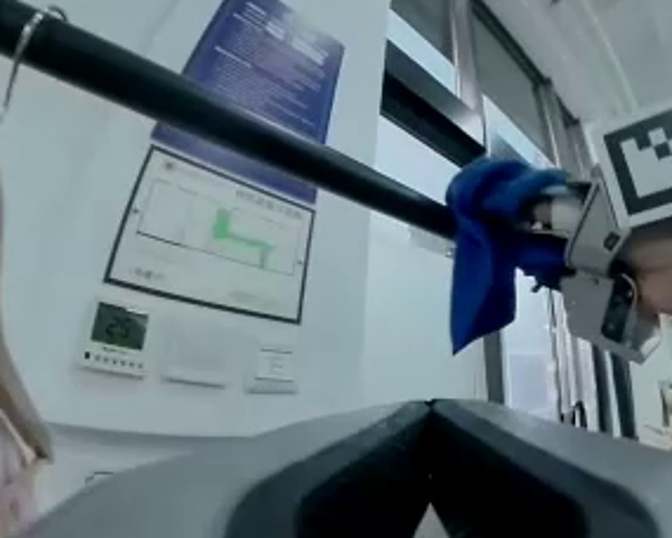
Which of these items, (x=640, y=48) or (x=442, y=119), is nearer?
(x=442, y=119)

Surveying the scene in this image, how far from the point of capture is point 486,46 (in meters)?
2.505

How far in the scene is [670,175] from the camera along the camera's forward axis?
0.128 metres

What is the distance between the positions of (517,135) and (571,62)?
5.326 ft

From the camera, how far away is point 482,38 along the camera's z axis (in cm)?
248.3

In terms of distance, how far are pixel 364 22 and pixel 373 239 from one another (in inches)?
27.25

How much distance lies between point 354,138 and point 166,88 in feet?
2.129

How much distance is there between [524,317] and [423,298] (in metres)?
0.800

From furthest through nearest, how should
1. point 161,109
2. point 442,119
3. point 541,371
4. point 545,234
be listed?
1. point 541,371
2. point 442,119
3. point 545,234
4. point 161,109

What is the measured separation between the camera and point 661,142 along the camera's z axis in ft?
0.425

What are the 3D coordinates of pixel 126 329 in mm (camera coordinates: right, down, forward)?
(-272, 79, 454)

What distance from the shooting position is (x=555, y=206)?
0.200m

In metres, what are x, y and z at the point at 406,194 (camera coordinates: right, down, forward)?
(0.045, -0.049, 0.228)

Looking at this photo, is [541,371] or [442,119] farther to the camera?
[541,371]

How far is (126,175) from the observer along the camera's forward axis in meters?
0.486

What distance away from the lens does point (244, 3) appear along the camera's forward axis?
2.097 feet

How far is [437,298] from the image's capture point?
1.360m

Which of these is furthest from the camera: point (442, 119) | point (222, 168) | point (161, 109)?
point (442, 119)

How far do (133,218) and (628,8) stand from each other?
4925 millimetres

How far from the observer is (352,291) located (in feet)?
2.233

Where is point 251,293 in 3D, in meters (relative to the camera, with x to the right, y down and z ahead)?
(-0.131, 0.038, 0.563)

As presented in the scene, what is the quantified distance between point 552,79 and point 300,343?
4.023m

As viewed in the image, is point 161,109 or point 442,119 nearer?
point 161,109
